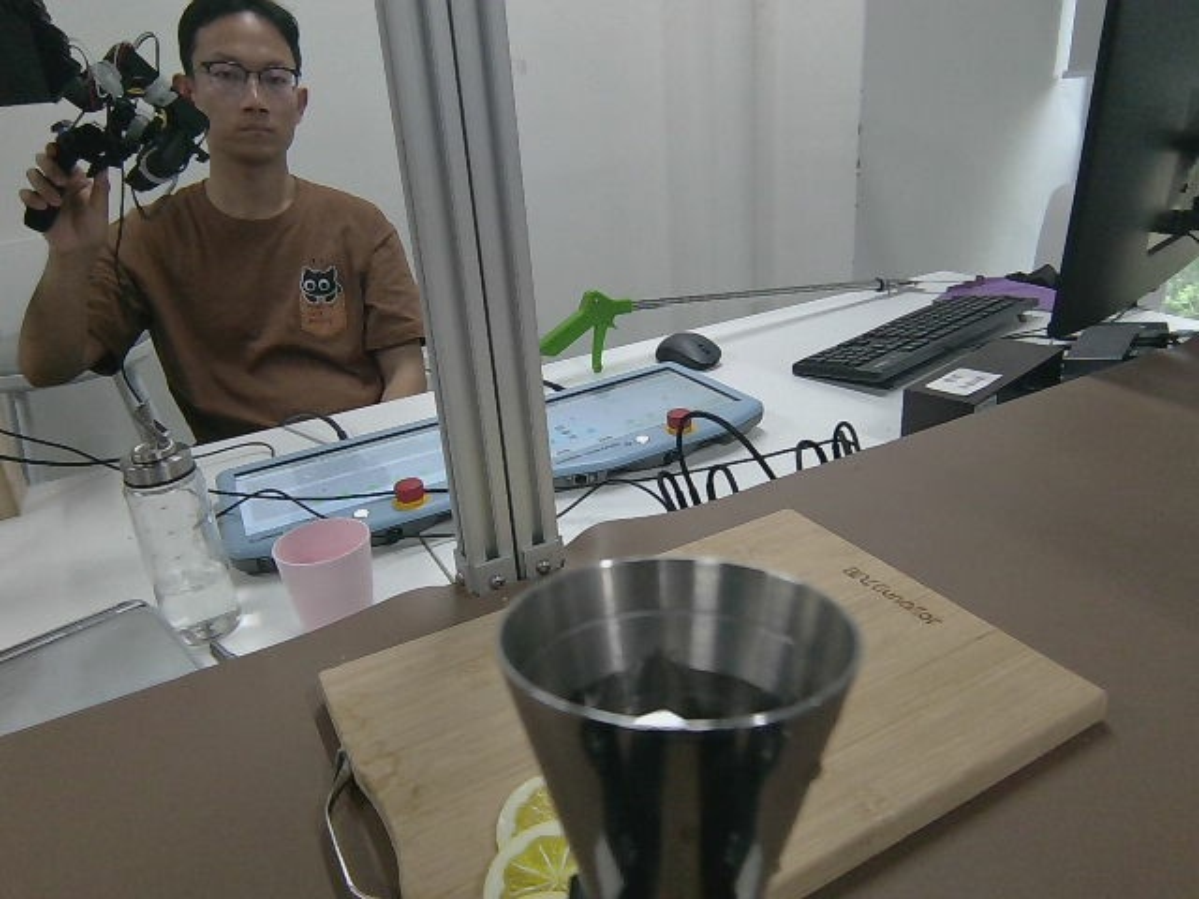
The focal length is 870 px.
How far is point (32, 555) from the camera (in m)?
0.892
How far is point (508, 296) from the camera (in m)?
0.504
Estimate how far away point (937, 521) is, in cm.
61.5
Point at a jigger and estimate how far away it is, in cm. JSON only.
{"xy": [680, 684], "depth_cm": 22.2}
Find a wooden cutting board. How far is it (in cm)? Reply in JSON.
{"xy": [950, 707], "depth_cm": 41.8}
